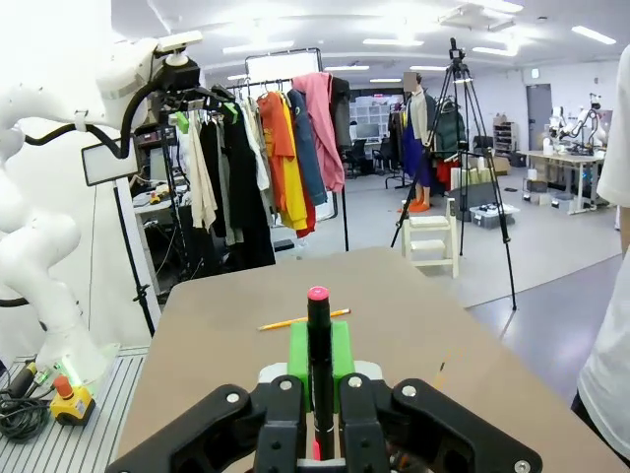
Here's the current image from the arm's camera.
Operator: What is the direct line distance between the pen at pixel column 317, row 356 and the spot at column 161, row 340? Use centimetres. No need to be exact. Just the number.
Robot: 61
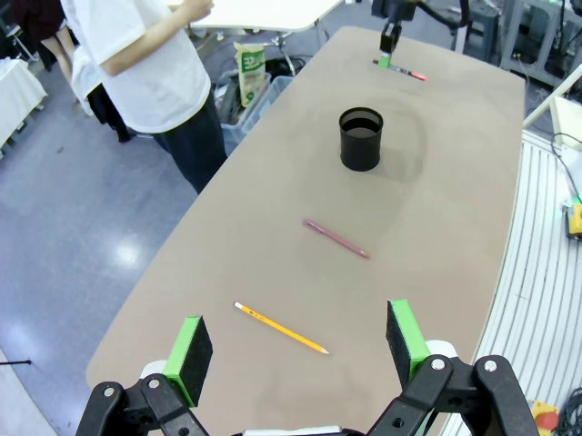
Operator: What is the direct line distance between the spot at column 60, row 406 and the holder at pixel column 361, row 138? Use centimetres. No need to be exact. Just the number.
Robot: 208
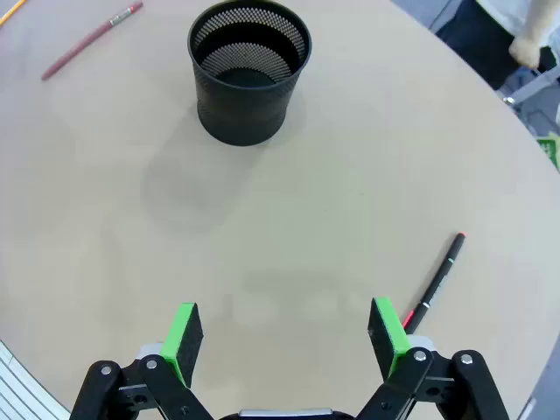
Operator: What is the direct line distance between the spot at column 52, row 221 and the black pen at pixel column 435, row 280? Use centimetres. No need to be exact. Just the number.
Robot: 37
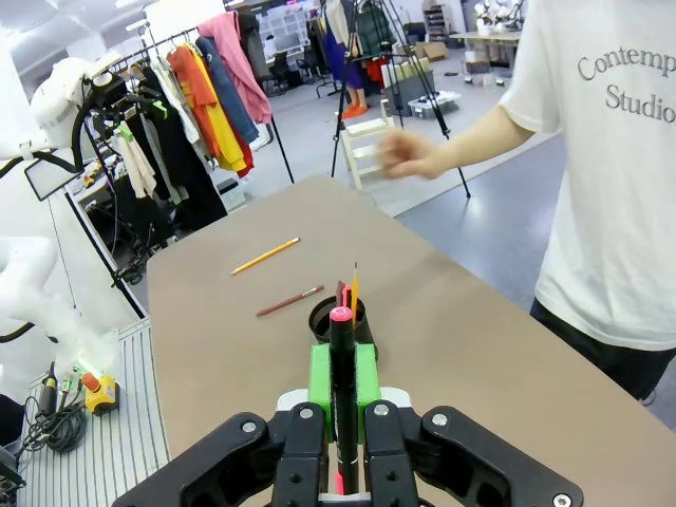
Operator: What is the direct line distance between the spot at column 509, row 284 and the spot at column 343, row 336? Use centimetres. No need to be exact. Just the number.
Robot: 196
